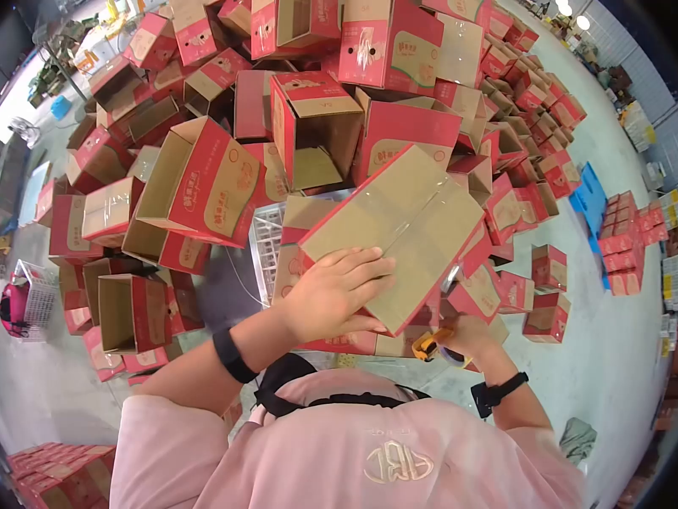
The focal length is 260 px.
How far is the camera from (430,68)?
24.10 inches

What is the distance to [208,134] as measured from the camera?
0.49 meters

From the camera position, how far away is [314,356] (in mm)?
1260

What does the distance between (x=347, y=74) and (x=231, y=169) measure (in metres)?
0.42

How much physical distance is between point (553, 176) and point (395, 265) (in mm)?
1865

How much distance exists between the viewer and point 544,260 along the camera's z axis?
4.669 ft

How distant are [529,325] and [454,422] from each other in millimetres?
1663

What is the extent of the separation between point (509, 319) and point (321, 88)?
1.86 metres

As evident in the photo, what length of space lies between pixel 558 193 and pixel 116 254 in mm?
2658

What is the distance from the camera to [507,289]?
1.11 metres

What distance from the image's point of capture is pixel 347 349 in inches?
23.11

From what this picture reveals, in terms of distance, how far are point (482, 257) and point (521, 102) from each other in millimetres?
1670

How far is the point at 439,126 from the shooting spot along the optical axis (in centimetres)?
59.6

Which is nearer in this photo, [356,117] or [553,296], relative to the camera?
[356,117]

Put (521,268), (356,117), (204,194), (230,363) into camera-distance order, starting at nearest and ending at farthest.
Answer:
1. (230,363)
2. (204,194)
3. (356,117)
4. (521,268)

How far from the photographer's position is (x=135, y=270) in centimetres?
82.8

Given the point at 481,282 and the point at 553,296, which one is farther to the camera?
the point at 553,296

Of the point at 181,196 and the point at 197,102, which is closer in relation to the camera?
the point at 181,196

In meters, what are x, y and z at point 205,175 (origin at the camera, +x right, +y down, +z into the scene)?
(-0.304, -0.183, 0.523)

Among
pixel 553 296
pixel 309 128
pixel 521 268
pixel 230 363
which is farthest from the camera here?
pixel 521 268

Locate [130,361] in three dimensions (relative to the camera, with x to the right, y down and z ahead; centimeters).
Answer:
(-99.9, 51.6, 87.0)

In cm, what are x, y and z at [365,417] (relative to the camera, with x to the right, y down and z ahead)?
(2.8, 15.7, 21.6)

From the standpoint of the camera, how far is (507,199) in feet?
3.60
